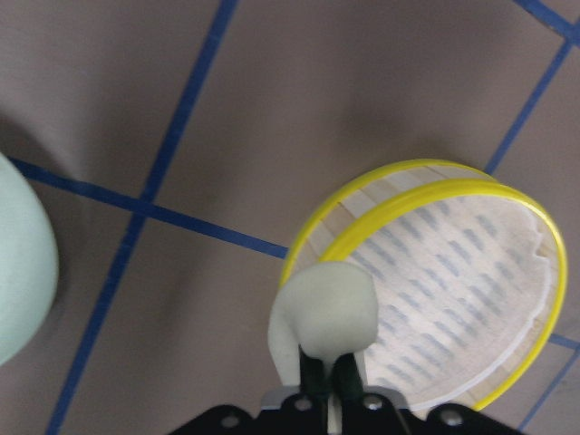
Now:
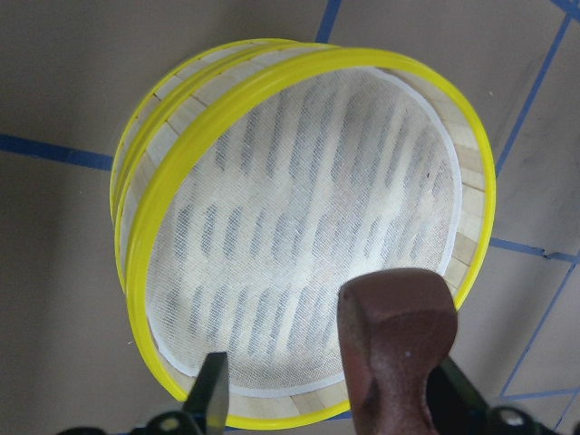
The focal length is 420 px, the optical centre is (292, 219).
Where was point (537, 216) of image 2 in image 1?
out of view
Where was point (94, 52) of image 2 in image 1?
[311, 175]
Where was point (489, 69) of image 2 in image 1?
out of view
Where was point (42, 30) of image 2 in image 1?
[279, 158]
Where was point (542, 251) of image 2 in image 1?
out of view
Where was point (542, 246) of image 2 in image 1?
out of view
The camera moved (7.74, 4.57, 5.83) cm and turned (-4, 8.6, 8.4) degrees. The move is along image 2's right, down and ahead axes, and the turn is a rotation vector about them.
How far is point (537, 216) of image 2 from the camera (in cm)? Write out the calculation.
Match in image 1: out of view, so can't triangulate
Depth by eye: about 49.4 cm
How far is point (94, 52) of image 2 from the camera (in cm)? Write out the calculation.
Match in image 1: (311, 175)
Lens distortion: small
Without the rotation = (311, 175) rotated by (4, -8.6, -8.4) degrees = (239, 147)
Disparity in x = 239 - 94 = 145 px
Pixels from centre = 239 - 292 = -53 px
Depth = (focal length * move right - pixels from centre * move ahead) / disparity = (420 * 7.74 - (-53) * 5.83) / 145 = (3250.8 - (-308.99)) / 145 = 3559.79 / 145 = 24.6 cm
